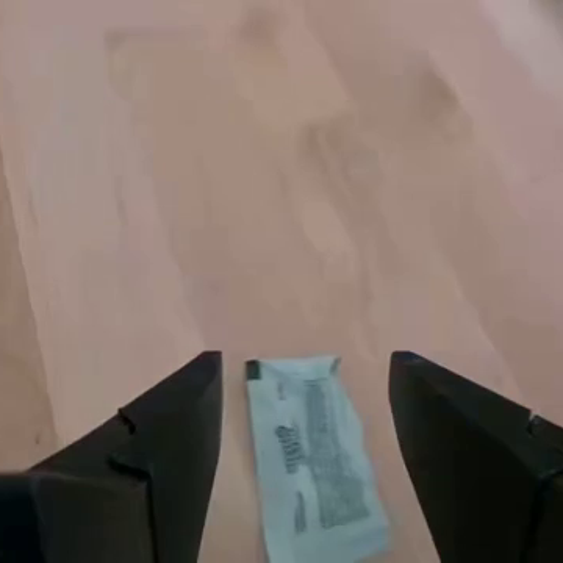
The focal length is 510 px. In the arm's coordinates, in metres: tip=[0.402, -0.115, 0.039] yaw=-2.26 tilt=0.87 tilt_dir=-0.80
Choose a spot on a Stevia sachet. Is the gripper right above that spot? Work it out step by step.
Stevia sachet: at (313, 449)
Where the gripper would land: (273, 425)
Gap right in the picture ≈ 0.012 m
Gap up in the picture ≈ -0.007 m
Picture right, in the arm's axes = (cos(yaw), sin(yaw)) = (cos(-2.26), sin(-2.26)) = (-0.636, -0.772)
Picture up, in the arm's axes = (-sin(yaw), cos(yaw)) = (0.772, -0.636)
Move = gap right * picture right + gap up * picture up = 0.012 * (-0.636, -0.772) + (-0.007) * (0.772, -0.636) = (-0.013, -0.005) m
Target = tip + move = (0.402, -0.115) + (-0.013, -0.005) = (0.389, -0.120) m
Distance to move = sqrt((-0.013)^2 + (-0.005)^2) = 0.014 m
Lined up (within 0.02 m)? 0.014 < 0.02, so yes
